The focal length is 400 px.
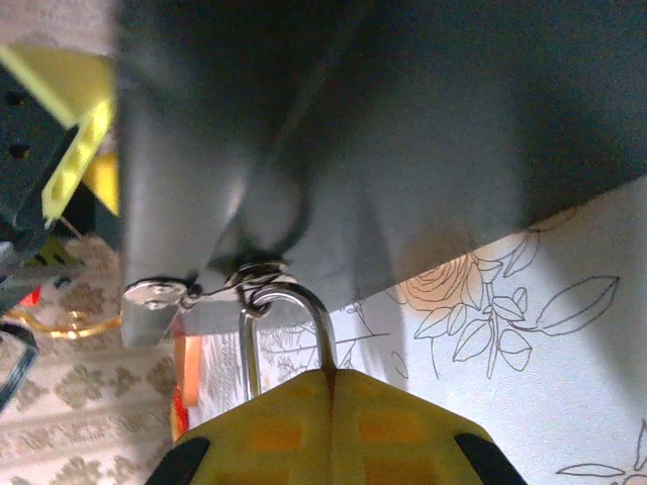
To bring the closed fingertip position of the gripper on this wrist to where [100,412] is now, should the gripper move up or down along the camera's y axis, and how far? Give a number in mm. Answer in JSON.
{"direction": "down", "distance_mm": 250}

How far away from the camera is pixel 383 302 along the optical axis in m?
0.145

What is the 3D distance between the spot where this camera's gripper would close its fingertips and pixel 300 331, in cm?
12.1

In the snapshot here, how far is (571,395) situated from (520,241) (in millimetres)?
35

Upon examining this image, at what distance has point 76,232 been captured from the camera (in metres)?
0.234

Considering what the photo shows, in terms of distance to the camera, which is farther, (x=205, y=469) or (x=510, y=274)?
(x=510, y=274)

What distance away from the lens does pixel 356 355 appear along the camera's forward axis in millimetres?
162

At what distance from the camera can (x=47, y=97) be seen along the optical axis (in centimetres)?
13.1

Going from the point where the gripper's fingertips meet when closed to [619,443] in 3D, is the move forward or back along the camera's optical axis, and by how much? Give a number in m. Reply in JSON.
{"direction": "back", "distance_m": 0.018}

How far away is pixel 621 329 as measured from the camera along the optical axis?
7.5cm

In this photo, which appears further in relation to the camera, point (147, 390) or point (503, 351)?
point (147, 390)

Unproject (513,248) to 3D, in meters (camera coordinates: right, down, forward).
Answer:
(0.046, 0.001, 0.097)

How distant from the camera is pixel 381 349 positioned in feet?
0.480

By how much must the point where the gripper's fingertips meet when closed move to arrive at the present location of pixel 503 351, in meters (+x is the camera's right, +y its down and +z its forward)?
(0.043, -0.008, 0.005)

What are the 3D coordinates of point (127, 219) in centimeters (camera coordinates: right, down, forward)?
(-3.2, -0.4, 6.3)

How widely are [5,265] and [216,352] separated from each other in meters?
0.294

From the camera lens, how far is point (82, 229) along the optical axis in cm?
23.9

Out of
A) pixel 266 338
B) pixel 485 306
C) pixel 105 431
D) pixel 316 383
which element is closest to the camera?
pixel 316 383

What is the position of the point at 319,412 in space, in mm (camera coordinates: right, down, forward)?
(-1, 31, 72)

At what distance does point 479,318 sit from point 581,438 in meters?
0.034

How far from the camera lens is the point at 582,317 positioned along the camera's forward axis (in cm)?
8.1

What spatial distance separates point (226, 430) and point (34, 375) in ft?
2.448

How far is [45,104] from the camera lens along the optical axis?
0.431 feet

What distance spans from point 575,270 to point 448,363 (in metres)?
0.047

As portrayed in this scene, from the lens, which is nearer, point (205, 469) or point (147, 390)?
point (205, 469)

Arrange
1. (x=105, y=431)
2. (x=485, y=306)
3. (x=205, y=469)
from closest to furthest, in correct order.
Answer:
(x=205, y=469)
(x=485, y=306)
(x=105, y=431)
